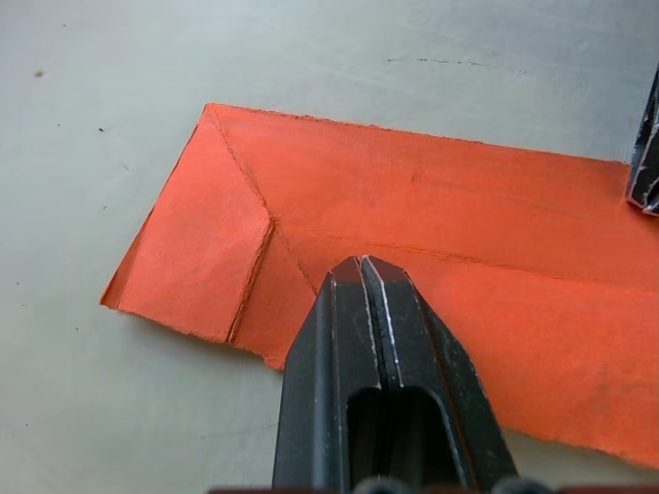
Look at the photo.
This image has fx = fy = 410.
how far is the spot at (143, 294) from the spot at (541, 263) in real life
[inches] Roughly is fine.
about 4 in
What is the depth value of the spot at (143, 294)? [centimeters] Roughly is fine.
about 10 cm
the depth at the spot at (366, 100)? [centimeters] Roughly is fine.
about 14 cm
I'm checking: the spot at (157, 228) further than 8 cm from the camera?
yes
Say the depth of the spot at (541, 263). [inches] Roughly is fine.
about 4 in
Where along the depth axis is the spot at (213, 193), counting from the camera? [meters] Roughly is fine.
about 0.12 m
